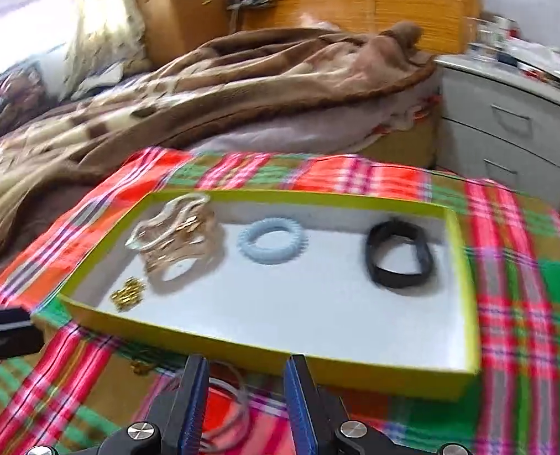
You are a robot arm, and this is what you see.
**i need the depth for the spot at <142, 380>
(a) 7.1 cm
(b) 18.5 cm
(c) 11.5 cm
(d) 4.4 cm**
b

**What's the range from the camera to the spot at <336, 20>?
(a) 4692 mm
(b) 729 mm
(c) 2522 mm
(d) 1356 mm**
d

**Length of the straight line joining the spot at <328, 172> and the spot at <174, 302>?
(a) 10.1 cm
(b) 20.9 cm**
b

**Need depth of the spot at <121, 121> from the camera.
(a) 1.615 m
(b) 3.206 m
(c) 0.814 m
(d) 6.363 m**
c

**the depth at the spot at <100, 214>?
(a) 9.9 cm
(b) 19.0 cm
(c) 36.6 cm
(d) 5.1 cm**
c

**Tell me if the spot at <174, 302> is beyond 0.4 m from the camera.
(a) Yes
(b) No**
b

